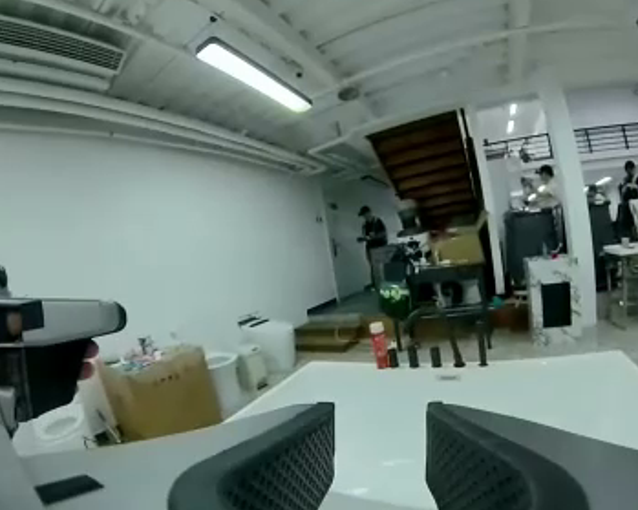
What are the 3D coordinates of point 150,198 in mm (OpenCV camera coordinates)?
(-1598, -529, 2541)

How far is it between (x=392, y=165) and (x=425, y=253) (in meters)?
1.621

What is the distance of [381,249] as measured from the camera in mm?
3336

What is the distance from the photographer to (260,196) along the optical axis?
3.691m

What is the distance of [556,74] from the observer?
194.2cm

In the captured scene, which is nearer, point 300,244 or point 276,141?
point 276,141

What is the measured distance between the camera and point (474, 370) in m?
0.960

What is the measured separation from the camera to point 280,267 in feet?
12.528

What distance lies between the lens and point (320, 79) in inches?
88.53

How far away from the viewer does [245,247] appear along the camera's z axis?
340.1 cm

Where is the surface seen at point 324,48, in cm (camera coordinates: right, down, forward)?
(-3.2, -172.7, 207.1)

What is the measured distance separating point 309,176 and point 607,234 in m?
4.288

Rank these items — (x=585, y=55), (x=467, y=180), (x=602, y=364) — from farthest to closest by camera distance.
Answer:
(x=467, y=180) > (x=585, y=55) > (x=602, y=364)

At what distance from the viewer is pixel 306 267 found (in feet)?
13.970

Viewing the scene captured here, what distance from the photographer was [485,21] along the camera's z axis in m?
1.622

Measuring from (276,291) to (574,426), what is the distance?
11.338ft

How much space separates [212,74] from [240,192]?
1444 mm

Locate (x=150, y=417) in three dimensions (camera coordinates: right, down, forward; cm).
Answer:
(-108.3, 96.5, 151.3)

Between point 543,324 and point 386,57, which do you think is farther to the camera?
point 386,57

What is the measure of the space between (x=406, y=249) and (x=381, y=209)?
84.41 inches

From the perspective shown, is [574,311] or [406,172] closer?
[574,311]

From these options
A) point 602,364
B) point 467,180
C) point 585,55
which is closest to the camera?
point 602,364

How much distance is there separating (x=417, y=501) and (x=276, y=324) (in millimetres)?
2679
